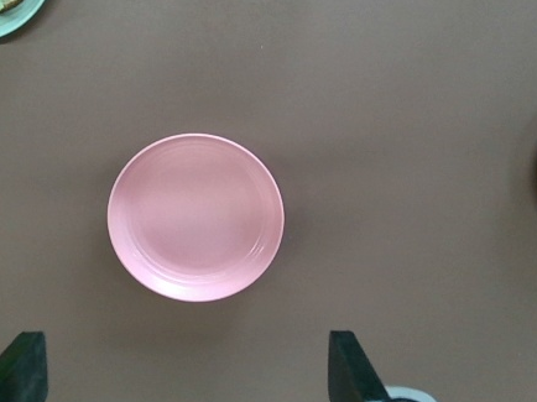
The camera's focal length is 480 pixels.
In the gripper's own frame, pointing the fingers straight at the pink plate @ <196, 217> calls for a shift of 0.017 m to the left and 0.037 m down.
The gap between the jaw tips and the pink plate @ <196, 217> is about 0.396 m.
